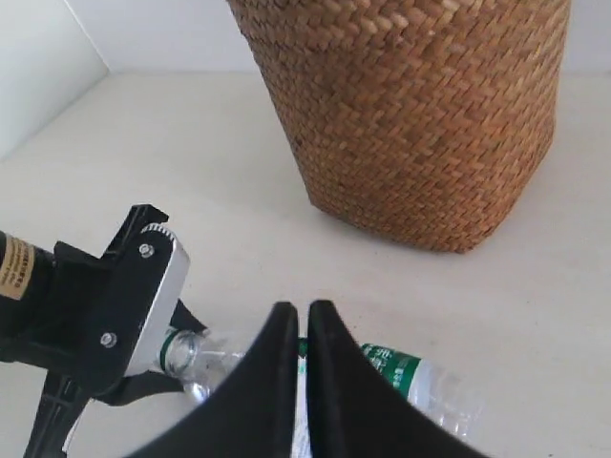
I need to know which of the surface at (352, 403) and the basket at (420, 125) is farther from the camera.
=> basket at (420, 125)
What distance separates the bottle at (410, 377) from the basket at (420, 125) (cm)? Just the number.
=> 14.1
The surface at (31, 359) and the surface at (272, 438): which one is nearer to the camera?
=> surface at (272, 438)
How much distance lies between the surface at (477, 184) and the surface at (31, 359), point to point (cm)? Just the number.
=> 27.8
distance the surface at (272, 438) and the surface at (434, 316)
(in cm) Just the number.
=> 28.7
